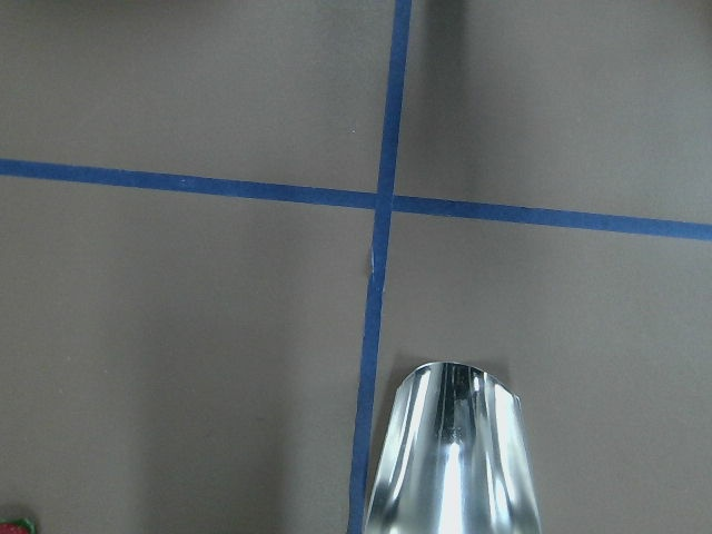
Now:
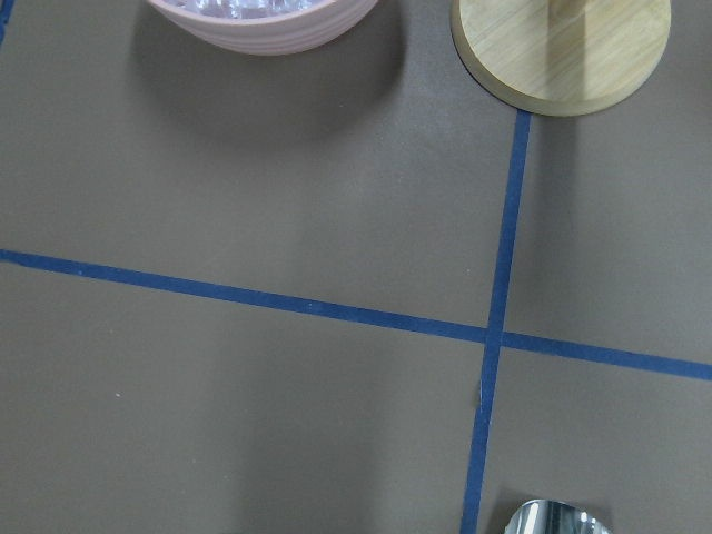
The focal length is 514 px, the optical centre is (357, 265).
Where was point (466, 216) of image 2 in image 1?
[349, 72]
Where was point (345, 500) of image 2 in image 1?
[237, 381]
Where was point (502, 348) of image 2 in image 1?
[393, 213]
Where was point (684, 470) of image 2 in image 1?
[578, 321]
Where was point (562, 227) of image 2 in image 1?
[452, 79]
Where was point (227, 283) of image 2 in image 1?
[87, 163]
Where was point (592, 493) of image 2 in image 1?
[488, 351]
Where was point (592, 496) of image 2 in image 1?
[488, 354]
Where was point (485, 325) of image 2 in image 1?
[375, 190]
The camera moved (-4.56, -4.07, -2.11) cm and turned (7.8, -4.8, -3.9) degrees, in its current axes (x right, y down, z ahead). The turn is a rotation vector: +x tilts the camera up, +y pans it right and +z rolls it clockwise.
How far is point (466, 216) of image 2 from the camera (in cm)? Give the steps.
In image 1: (349, 72)
Lens distortion: small
Corrected for the turn = (349, 72) rotated by (-7.8, 4.8, 3.9) degrees = (402, 149)
Shift in y = 149 - 216 = -67 px
Pixels from centre = 149 - 265 = -116 px
Depth = (focal length · move down - pixels from centre · move ahead) / shift = (514 · (-4.07) - (-116) · (-2.11)) / (-67) = (-2091.98 - 244.76) / (-67) = -2336.74 / (-67) = 34.9 cm
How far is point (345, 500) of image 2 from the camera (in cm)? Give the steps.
In image 1: (237, 381)
Lens distortion: small
Corrected for the turn = (237, 381) rotated by (-7.8, 4.8, 3.9) degrees = (268, 447)
Shift in x = 268 - 345 = -77 px
Pixels from centre = 268 - 357 = -89 px
Depth = (focal length · move right - pixels from centre · move ahead) / shift = (514 · (-4.56) - (-89) · (-2.11)) / (-77) = (-2343.84 - 187.79) / (-77) = -2531.63 / (-77) = 32.9 cm
